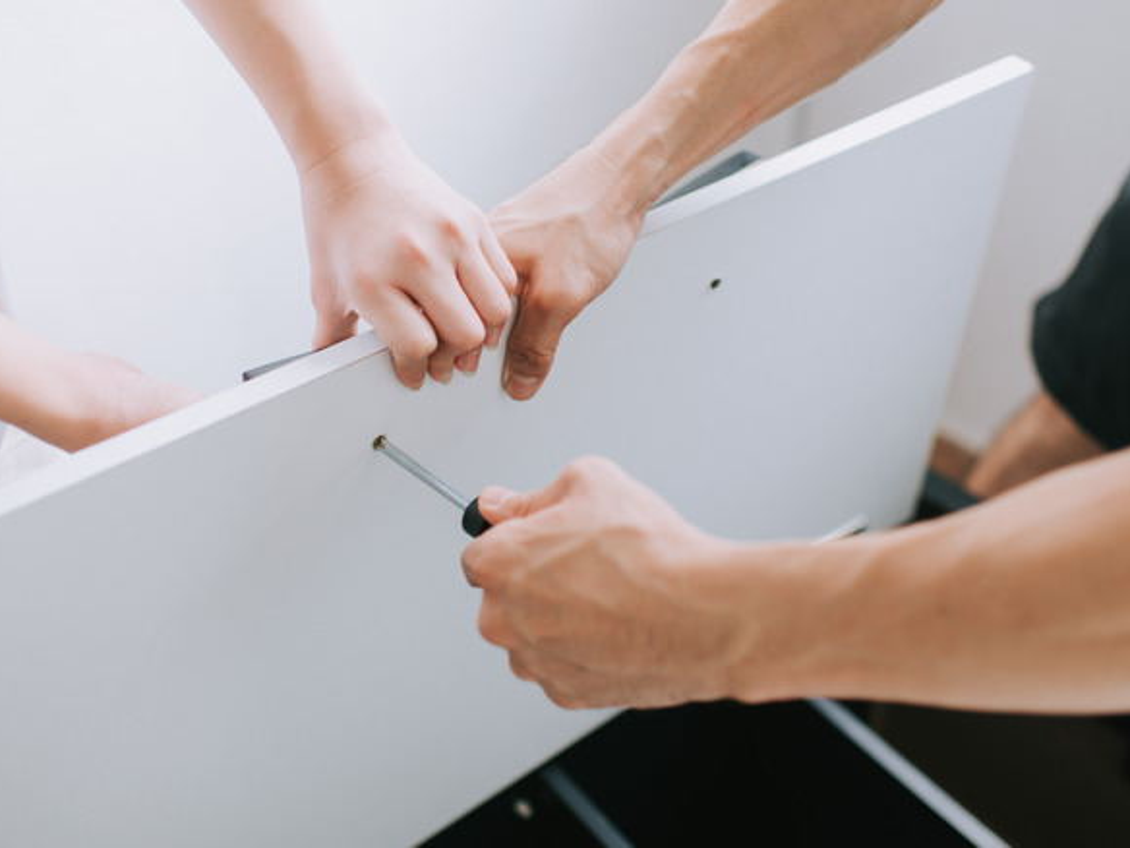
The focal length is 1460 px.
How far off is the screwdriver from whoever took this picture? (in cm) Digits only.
64
